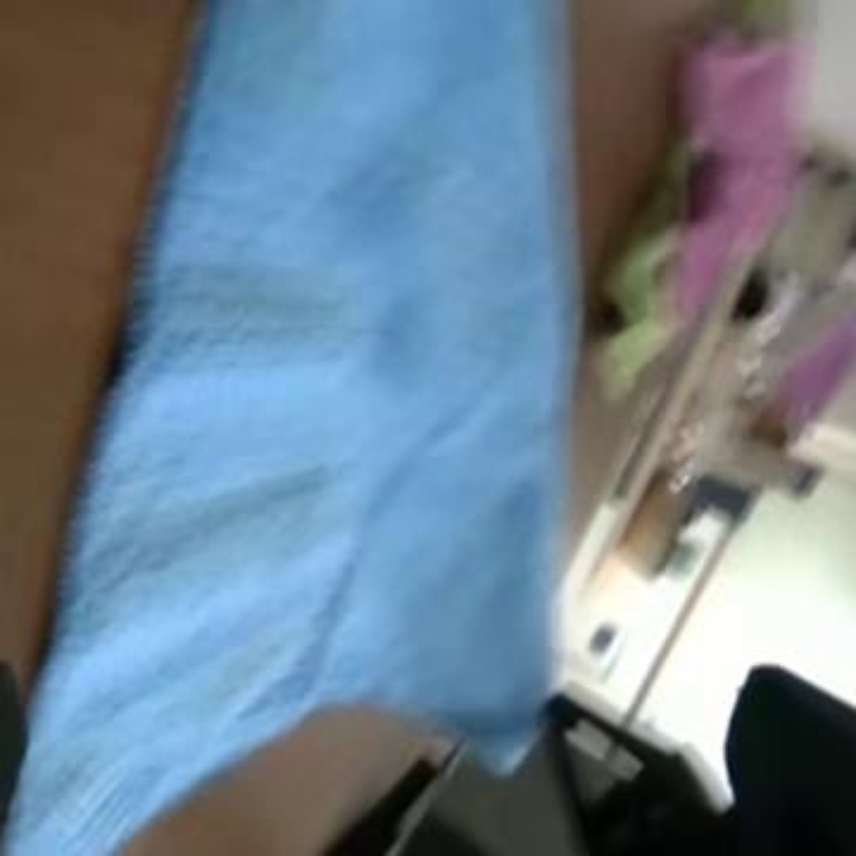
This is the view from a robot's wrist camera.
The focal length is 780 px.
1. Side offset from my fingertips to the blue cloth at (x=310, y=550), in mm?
Something like 20 millimeters left.
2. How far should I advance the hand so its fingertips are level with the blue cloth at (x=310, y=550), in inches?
About 6.3 inches along the axis.
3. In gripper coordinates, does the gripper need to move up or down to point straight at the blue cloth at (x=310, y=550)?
Shift down.
